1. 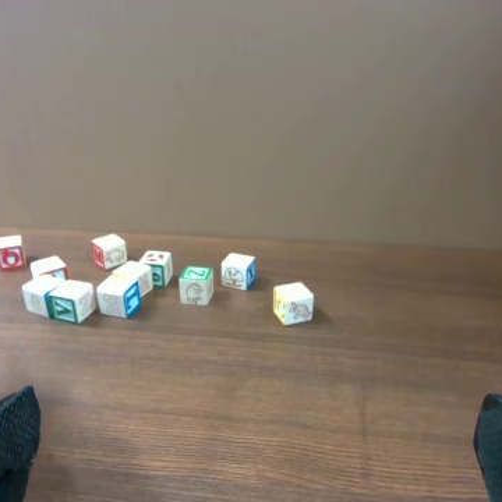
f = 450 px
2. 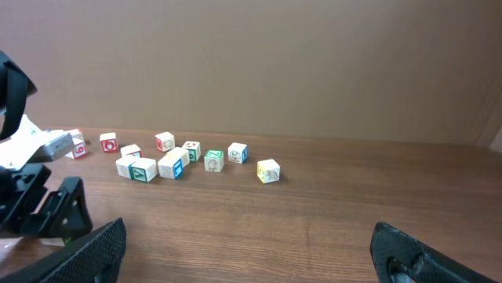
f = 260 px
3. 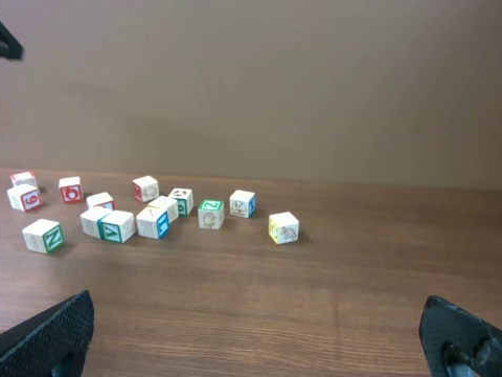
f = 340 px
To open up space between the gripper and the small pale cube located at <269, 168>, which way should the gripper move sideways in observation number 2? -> left
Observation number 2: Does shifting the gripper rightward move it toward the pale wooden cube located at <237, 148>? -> no
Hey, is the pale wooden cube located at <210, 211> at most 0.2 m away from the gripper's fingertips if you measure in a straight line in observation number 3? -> no
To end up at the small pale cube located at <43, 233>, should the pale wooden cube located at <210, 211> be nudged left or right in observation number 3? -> left
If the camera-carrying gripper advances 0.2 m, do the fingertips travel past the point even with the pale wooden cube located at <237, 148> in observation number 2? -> no
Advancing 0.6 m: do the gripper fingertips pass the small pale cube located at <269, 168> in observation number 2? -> yes
